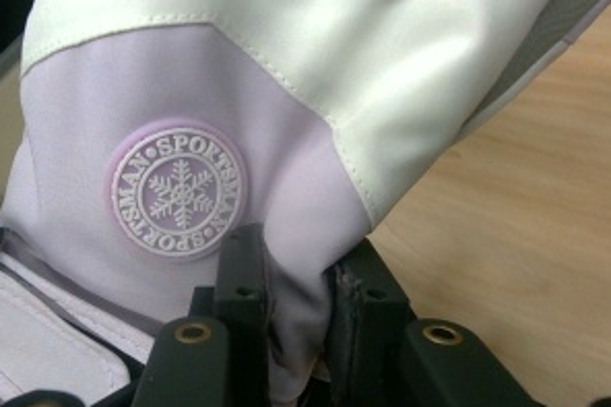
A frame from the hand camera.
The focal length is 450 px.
Operator: Slicing the image top to bottom at a point between the lilac cuff and the round snowflake badge, would the round snowflake badge be in the left or right half?
Robot: left
Operator: Should I tell a person facing the camera to turn to their right from the round snowflake badge to find the lilac cuff?
Robot: no
